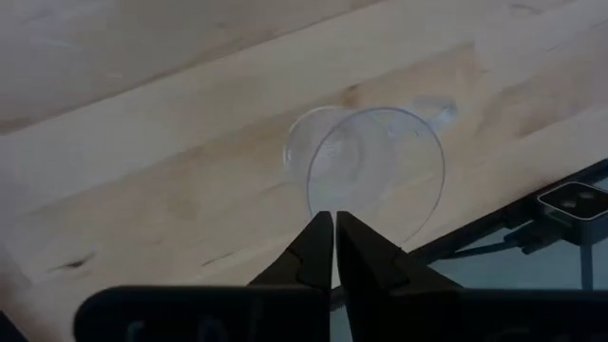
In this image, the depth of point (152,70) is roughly 0.20 m.
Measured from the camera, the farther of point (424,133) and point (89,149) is point (424,133).
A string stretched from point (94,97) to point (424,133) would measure 0.25 m.
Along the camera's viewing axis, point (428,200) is 0.29 m out.
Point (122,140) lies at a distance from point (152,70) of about 0.05 m.
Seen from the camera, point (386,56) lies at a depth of 0.24 m.
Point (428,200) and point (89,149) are 0.28 m apart.
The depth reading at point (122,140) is 0.21 m.
